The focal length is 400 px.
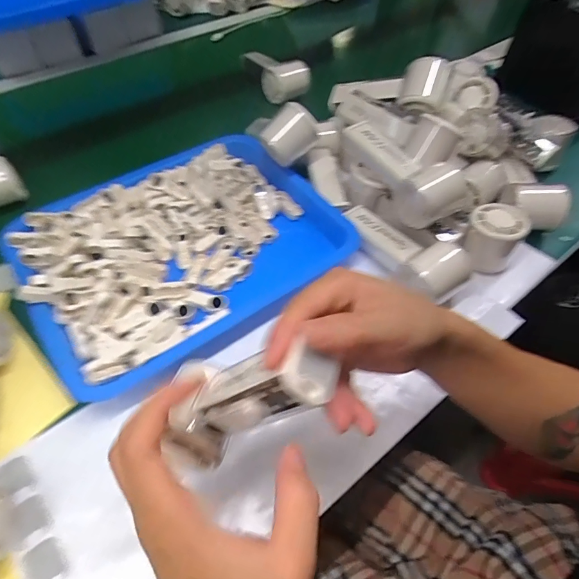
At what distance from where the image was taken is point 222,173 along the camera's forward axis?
0.521m

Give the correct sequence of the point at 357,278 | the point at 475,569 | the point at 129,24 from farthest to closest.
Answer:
the point at 129,24, the point at 475,569, the point at 357,278

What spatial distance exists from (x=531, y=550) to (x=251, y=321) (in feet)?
1.216

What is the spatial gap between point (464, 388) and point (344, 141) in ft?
1.027

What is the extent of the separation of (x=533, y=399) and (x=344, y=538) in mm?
329

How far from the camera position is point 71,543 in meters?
0.301

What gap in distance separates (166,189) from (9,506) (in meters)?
0.347

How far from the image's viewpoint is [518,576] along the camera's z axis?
0.398m

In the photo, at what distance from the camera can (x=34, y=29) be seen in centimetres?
70.5

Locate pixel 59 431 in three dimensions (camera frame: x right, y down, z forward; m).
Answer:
(-0.200, 0.123, 0.350)

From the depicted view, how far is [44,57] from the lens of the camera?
0.733m

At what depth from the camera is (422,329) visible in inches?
9.18

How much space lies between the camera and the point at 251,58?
70.6 cm

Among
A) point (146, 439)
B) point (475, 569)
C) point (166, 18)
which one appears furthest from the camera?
point (166, 18)

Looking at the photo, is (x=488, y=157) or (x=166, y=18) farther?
(x=166, y=18)

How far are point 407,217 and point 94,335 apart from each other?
1.128ft

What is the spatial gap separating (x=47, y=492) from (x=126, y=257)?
225mm

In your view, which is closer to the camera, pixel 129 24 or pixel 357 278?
pixel 357 278

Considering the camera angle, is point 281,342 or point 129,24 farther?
point 129,24

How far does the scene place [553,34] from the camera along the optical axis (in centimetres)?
73.6

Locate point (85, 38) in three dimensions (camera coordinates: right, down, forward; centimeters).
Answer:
(-39.1, -48.1, 75.4)

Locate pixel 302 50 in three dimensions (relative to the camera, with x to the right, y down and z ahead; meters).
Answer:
(0.035, -0.630, 1.041)

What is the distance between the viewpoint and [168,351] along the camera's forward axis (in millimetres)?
359
